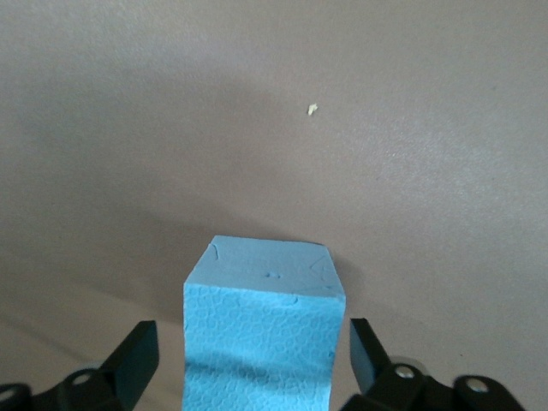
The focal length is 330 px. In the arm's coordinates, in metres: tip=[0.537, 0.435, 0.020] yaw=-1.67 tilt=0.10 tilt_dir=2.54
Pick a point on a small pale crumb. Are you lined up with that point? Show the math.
Small pale crumb: at (312, 108)
Going straight down, the gripper lands at: (254, 327)
Gap right in the picture ~ 0.029 m
Gap up in the picture ~ 0.105 m
Picture right, in the arm's axes = (cos(yaw), sin(yaw)) = (cos(-1.67), sin(-1.67)) = (-0.099, -0.995)
Picture up, in the arm's axes = (-sin(yaw), cos(yaw)) = (0.995, -0.099)
Move = gap right * picture right + gap up * picture up = 0.029 * (-0.099, -0.995) + 0.105 * (0.995, -0.099) = (0.102, -0.039) m
Goal = tip + move = (0.537, 0.435) + (0.102, -0.039) = (0.639, 0.396) m
Length of the move = sqrt(0.102**2 + (-0.039)**2) = 0.109 m
Lined up (within 0.02 m)? 0.109 >= 0.02, so no
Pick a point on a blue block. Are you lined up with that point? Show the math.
Blue block: at (261, 330)
Going straight down, the gripper lands at: (254, 327)
Gap right in the picture ~ 0.008 m
Gap up in the picture ~ 0.023 m
Picture right, in the arm's axes = (cos(yaw), sin(yaw)) = (cos(-1.67), sin(-1.67)) = (-0.099, -0.995)
Picture up, in the arm's axes = (-sin(yaw), cos(yaw)) = (0.995, -0.099)
Move = gap right * picture right + gap up * picture up = 0.008 * (-0.099, -0.995) + 0.023 * (0.995, -0.099) = (0.022, -0.010) m
Goal = tip + move = (0.537, 0.435) + (0.022, -0.010) = (0.559, 0.425) m
Length of the move = sqrt(0.022**2 + (-0.010)**2) = 0.024 m
Lined up (within 0.02 m)? 0.024 >= 0.02, so no
